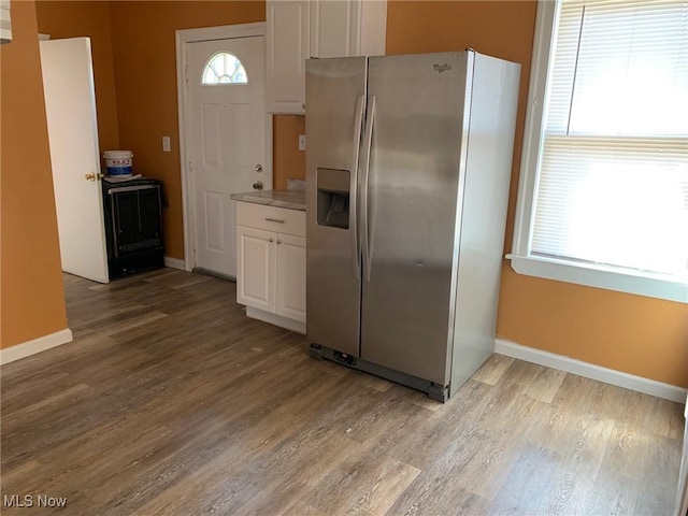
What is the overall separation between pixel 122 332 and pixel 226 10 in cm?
264

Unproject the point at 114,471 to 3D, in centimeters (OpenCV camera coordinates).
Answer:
(-95, 88, 212)

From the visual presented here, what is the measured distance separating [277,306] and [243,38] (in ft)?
7.15

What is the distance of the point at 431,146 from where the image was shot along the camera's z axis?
97.4 inches

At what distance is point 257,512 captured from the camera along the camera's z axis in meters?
1.93

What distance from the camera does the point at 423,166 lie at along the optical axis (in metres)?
2.52

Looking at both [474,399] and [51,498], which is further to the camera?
[474,399]

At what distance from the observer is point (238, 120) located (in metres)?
4.32

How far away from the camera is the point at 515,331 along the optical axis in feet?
10.6

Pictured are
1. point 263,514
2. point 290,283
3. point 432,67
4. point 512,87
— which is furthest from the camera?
point 290,283

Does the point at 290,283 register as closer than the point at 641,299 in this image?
No

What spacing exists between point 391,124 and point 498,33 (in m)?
1.01

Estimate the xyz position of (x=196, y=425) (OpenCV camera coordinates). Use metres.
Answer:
(-0.71, 0.80, 2.47)

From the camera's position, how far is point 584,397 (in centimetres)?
281

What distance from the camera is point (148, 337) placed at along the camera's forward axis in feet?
11.3

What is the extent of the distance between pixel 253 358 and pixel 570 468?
183 cm

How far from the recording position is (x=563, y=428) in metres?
2.53

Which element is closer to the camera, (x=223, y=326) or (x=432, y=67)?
(x=432, y=67)

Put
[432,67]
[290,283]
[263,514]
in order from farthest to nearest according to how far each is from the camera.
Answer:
1. [290,283]
2. [432,67]
3. [263,514]

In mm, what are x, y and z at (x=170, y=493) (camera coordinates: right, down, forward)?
(-679, 923, 2012)

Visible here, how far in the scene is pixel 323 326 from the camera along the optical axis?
310 cm

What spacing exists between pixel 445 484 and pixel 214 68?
3.72m

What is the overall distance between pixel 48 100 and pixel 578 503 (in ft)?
15.7
